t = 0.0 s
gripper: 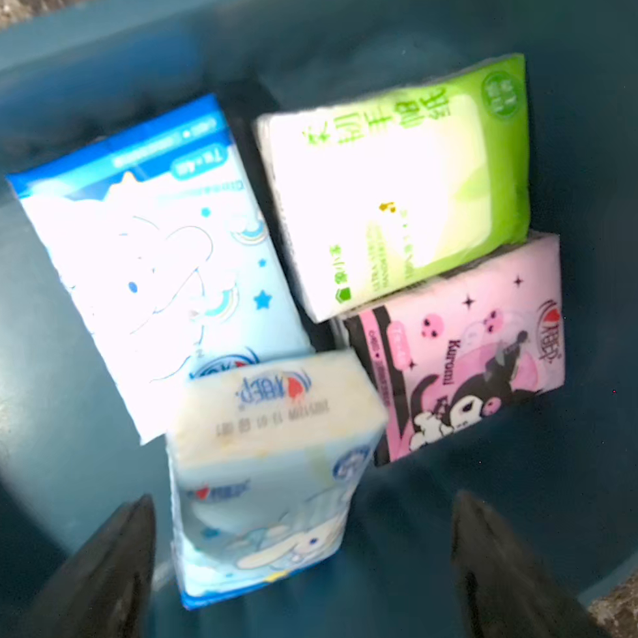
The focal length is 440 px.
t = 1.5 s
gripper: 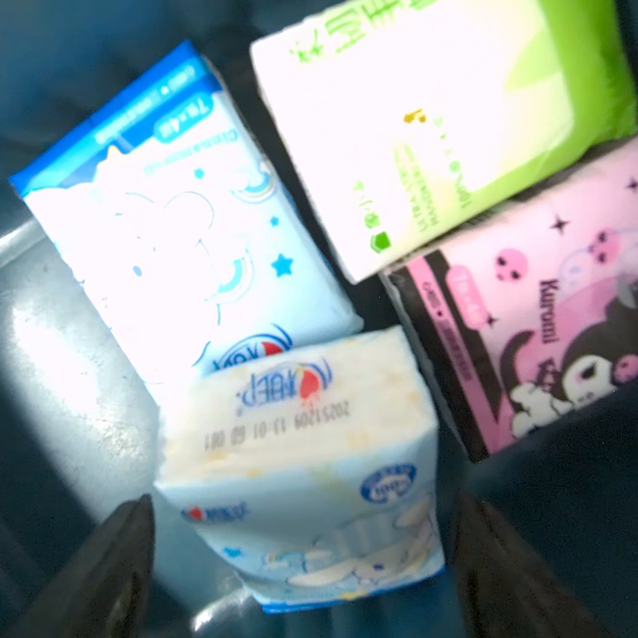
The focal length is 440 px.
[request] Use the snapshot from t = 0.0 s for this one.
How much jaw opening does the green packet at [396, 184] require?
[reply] 4.9 cm
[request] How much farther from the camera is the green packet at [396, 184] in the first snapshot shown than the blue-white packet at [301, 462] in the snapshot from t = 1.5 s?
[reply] 3.4 cm
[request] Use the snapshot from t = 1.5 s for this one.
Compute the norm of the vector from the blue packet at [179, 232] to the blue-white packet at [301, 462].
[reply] 5.3 cm
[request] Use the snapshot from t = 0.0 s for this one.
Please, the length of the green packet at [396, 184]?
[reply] 7.3 cm
